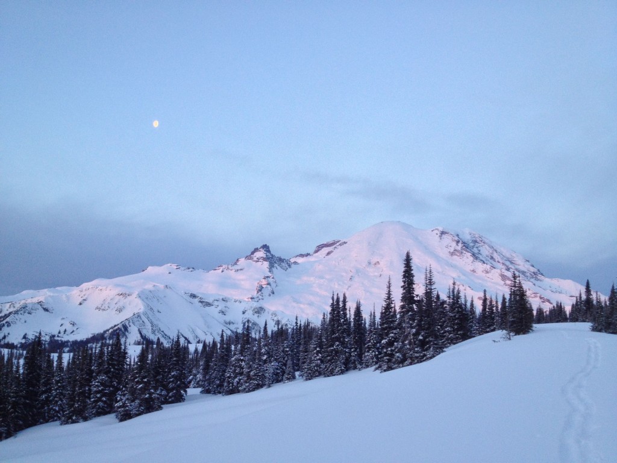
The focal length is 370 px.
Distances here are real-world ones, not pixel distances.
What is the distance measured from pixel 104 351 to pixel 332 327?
38.3m

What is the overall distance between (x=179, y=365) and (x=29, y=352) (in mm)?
22602

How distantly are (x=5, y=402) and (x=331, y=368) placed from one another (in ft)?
148

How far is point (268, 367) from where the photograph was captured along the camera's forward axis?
6825 centimetres

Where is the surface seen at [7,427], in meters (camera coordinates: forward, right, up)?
(46.84, -37.92, -24.63)

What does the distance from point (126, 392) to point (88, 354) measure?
44.8 ft

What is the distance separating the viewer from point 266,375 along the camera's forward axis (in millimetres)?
66062

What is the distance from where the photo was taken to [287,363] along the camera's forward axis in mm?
76438

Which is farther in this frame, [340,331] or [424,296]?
[340,331]

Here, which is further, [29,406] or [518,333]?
[29,406]

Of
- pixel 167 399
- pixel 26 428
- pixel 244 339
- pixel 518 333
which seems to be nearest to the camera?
pixel 518 333

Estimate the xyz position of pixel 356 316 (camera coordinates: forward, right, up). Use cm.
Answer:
(7362, 948, -1676)

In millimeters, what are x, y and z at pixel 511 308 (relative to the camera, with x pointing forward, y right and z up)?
(44312, 24163, -9227)

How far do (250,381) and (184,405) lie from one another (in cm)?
1570

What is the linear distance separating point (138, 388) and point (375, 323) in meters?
39.1

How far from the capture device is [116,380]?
57812 mm

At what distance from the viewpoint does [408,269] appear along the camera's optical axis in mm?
46906

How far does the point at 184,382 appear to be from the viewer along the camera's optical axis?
2584 inches

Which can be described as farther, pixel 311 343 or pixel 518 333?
pixel 311 343

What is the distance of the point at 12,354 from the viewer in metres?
62.7

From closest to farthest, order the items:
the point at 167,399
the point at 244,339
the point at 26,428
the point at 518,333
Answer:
1. the point at 518,333
2. the point at 26,428
3. the point at 167,399
4. the point at 244,339

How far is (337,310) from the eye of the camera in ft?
223

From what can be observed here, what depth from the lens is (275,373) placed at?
7219cm
